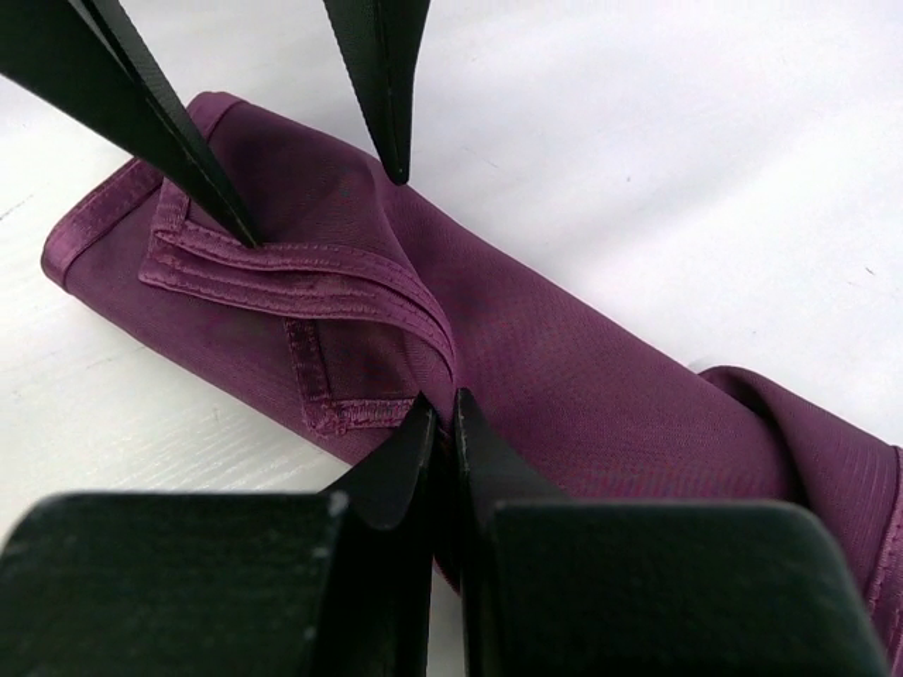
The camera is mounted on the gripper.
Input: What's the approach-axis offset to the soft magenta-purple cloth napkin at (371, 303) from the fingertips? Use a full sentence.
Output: Counting only the direction the gripper points, the soft magenta-purple cloth napkin at (371, 303) is ahead of the jaw tips by 0.020 meters.
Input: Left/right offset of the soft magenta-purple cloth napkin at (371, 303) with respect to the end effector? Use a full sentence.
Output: The off-center distance of the soft magenta-purple cloth napkin at (371, 303) from the gripper centerline is 0.018 meters to the left.
